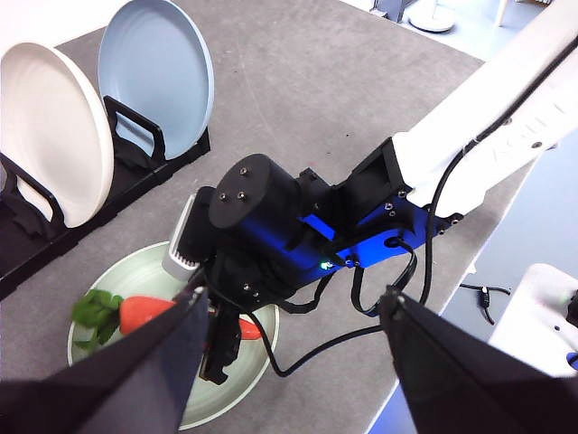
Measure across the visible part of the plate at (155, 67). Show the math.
Physical size ≈ 18.3 cm
Opposite edges: (110, 22), (208, 118)
Size in pixels = sqrt((208 - 110)^2 + (118 - 22)^2) = 137 px
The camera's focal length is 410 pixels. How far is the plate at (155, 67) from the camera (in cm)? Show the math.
Distance from the camera = focal length * physical size / size in pixels = 410 * 18.3 / 137 = 54.8 cm
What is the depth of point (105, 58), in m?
0.553
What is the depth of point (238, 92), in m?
0.706
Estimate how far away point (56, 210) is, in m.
0.459
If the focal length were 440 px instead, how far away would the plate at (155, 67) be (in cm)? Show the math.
Distance from the camera = focal length * physical size / size in pixels = 440 * 18.3 / 137 = 58.8 cm
